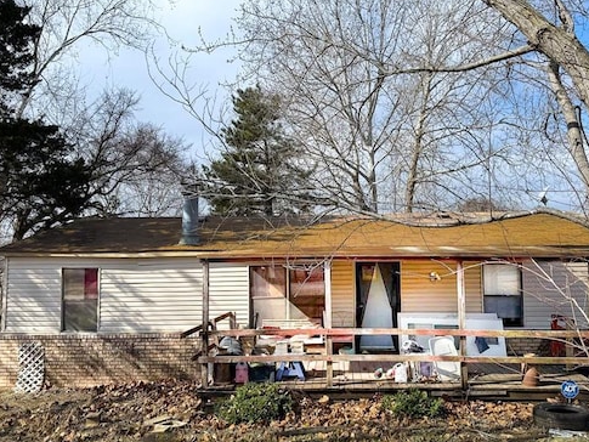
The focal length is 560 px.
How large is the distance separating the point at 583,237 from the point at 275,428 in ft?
25.4

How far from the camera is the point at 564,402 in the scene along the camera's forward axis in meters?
8.89

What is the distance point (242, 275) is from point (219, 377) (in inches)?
108

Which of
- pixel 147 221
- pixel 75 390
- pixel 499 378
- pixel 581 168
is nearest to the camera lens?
pixel 581 168

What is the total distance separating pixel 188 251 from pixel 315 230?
2943mm

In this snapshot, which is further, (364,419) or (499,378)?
(499,378)

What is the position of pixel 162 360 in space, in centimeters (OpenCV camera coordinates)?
(-281, 296, 1200)

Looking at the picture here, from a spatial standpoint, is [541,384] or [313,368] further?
[313,368]

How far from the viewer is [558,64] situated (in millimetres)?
5243

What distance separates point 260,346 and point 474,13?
24.7 feet

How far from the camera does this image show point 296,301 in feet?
40.9

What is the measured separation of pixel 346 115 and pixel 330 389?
4.49 metres

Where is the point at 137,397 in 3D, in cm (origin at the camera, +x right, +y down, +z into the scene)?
(-286, 323, 1033)

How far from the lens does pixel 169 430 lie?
8.30 meters

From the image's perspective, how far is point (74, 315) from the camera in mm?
12365

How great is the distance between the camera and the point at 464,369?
909cm

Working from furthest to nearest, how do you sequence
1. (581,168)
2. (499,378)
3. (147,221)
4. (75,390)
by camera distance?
(147,221), (75,390), (499,378), (581,168)

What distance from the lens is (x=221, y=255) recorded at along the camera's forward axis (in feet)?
33.6

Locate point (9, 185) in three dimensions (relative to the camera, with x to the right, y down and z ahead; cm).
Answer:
(-737, -92, 1480)

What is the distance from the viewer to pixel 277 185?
723 centimetres

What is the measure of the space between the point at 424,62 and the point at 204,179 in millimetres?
2667

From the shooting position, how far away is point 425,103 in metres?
12.2
